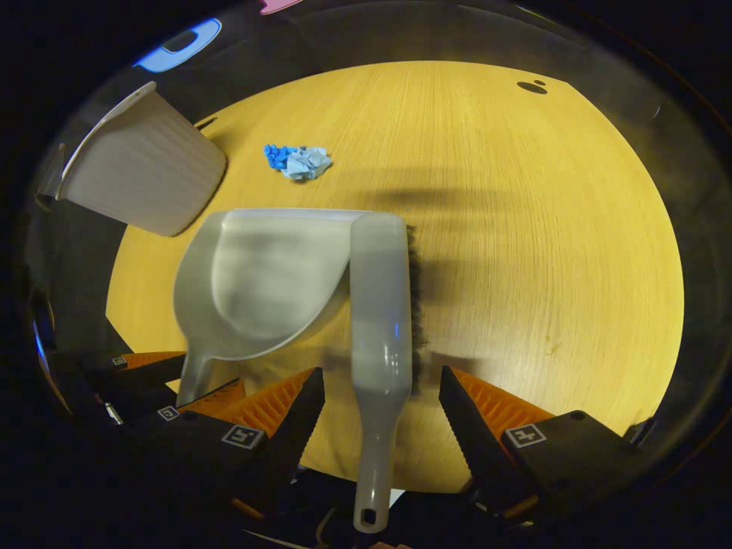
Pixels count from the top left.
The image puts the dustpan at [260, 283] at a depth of twenty-two centimetres.
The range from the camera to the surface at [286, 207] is twenty-four centimetres.
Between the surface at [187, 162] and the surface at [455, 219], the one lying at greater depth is the surface at [187, 162].
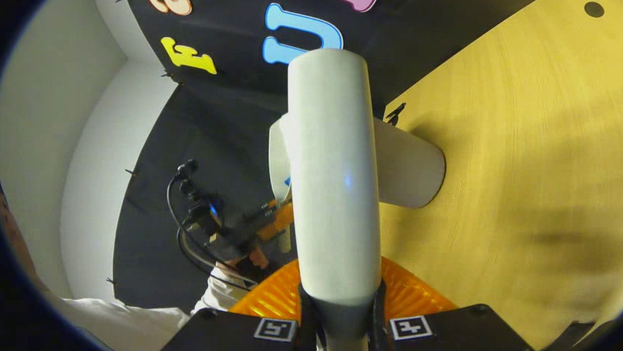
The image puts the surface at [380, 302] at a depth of eight centimetres.
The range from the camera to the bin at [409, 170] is forty-eight centimetres.
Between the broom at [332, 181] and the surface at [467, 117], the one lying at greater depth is the surface at [467, 117].
